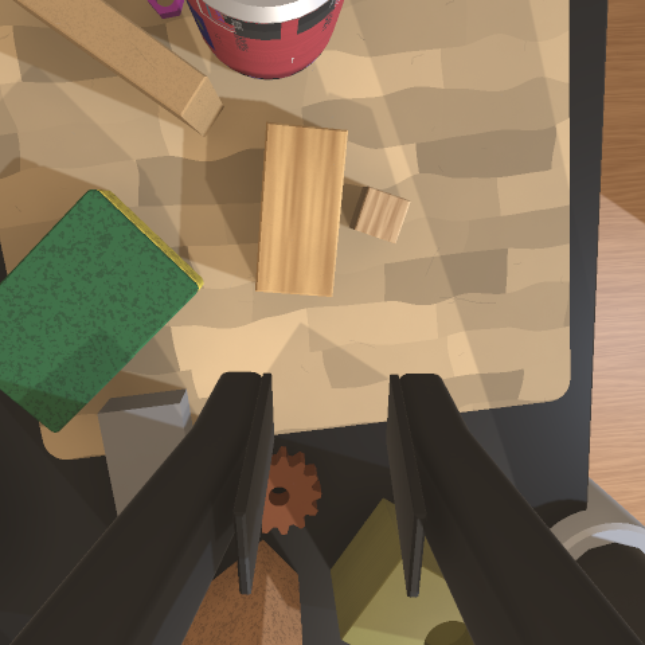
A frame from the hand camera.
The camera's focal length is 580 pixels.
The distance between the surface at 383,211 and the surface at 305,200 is 0.042m.
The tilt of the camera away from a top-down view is 13°.
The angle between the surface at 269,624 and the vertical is 0°.
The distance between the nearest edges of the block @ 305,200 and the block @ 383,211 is 0.009m.
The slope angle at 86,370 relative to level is 0°.
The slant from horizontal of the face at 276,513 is 0°.
